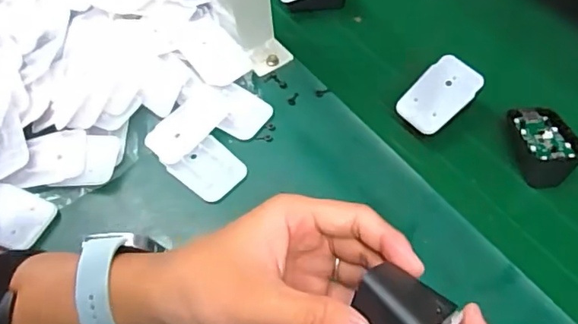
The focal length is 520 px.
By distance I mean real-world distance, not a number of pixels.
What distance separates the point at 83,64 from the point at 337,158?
241mm

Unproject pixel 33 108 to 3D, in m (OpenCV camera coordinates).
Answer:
(-0.209, -0.045, 0.448)

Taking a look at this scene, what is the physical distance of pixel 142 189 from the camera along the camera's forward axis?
42.9 centimetres

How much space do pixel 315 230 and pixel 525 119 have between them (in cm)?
23.9

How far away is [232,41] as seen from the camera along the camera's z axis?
476mm

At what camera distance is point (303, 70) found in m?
0.485

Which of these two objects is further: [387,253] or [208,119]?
[208,119]

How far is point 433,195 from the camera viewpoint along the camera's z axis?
1.307 ft

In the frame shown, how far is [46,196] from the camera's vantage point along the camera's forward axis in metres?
0.427

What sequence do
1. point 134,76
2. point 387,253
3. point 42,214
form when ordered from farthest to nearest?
point 134,76
point 42,214
point 387,253

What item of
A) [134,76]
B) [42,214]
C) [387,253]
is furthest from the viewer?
[134,76]

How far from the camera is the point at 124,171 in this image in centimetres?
43.8

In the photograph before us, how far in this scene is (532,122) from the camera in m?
0.420

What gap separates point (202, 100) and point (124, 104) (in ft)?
0.213

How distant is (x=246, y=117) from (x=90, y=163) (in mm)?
129

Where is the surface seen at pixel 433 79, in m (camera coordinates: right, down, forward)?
(0.122, -0.070, 0.430)

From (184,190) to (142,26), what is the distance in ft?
0.582

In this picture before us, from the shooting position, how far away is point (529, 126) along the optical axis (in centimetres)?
41.8

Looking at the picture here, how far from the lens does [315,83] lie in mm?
472

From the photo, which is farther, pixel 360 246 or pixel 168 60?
pixel 168 60

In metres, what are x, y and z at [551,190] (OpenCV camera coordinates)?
(0.213, 0.023, 0.411)

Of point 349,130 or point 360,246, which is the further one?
point 349,130

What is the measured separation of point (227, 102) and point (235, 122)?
0.080 feet
